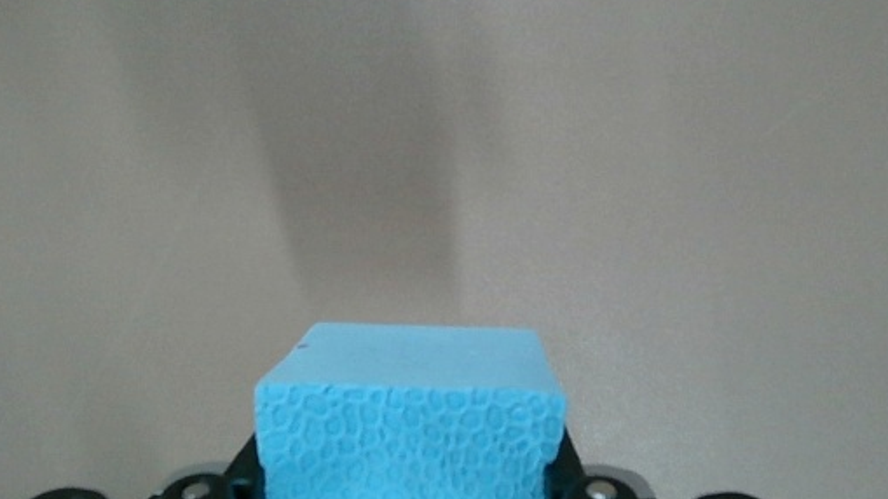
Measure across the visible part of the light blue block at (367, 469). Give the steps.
Physical size ≈ 5.0 cm
Opposite edges: (266, 469), (541, 469)
Apparent size = 541 - 266 = 275 px
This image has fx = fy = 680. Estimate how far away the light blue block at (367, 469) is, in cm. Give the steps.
Depth = focal length * physical size / apparent size = 680 * 5.0 / 275 = 12.4 cm
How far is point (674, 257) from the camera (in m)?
0.278
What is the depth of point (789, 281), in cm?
27.8
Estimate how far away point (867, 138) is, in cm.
27.2
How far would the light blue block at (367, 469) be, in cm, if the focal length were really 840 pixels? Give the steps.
Depth = focal length * physical size / apparent size = 840 * 5.0 / 275 = 15.3 cm
